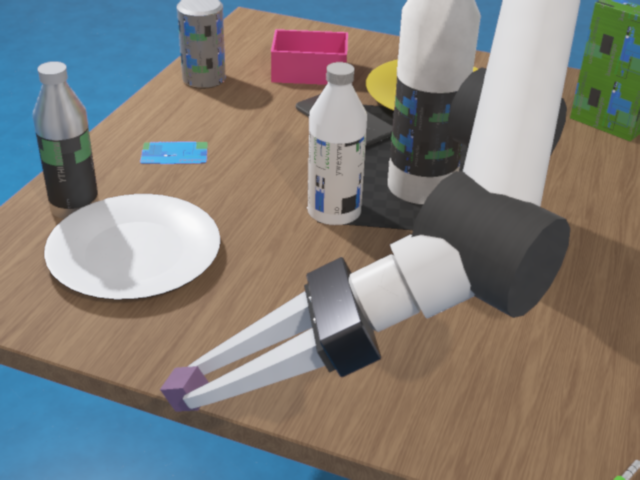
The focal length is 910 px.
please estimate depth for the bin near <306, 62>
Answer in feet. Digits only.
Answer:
4.5
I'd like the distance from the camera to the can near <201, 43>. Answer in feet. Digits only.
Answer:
4.3
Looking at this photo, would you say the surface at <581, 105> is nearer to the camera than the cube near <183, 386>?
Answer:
No.
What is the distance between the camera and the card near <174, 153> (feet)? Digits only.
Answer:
4.0
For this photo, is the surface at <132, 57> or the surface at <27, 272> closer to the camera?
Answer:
surface at <27, 272>
